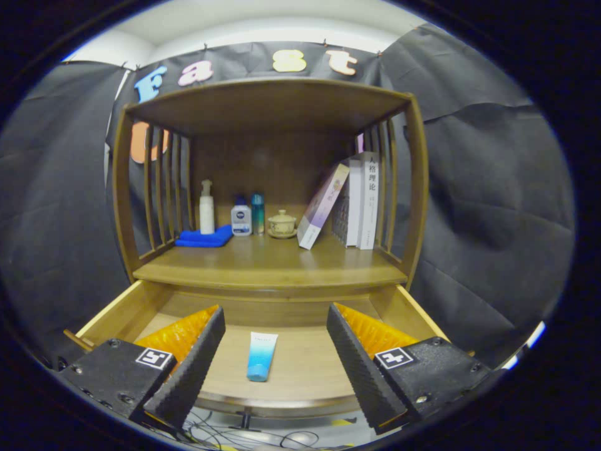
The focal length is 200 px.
Measured point to point, the tube at pixel (261, 356) and the drawer at pixel (124, 310) are 0.255m apart.
Measured point to point, the wooden countertop at pixel (274, 266) and the spot at (275, 155) are 0.399m apart.
Measured point to point, the spot at (120, 182) and the spot at (410, 122) are 0.544m apart.
